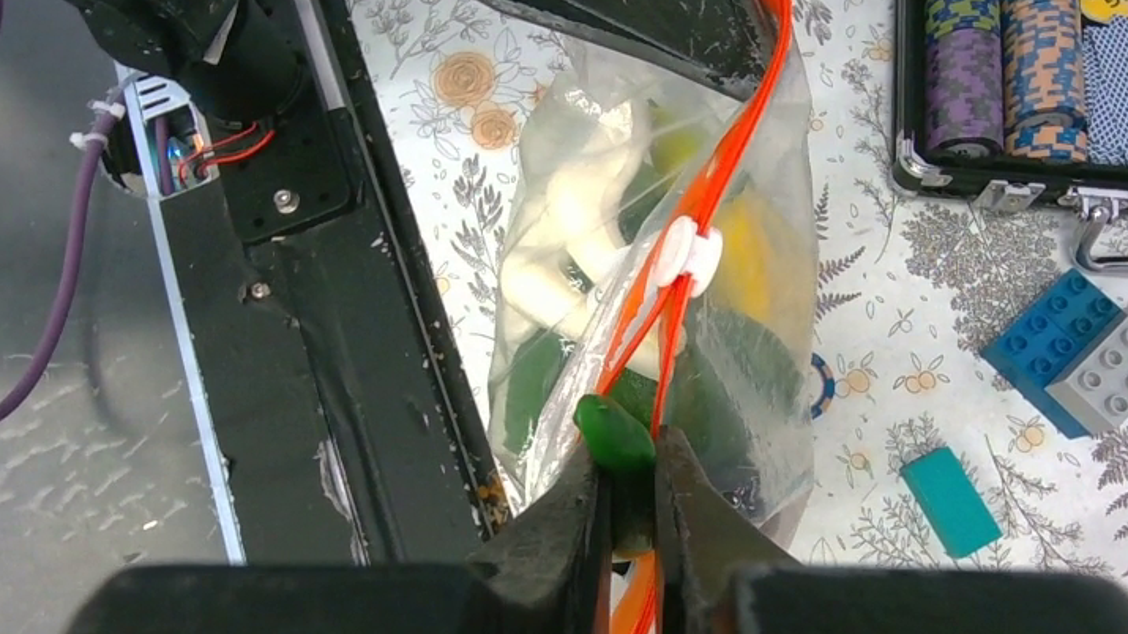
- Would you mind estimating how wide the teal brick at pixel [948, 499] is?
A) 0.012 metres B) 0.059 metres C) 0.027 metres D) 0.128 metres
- C)
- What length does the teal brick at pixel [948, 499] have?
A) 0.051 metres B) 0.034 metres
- A)
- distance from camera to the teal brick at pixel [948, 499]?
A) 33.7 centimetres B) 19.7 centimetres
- A)
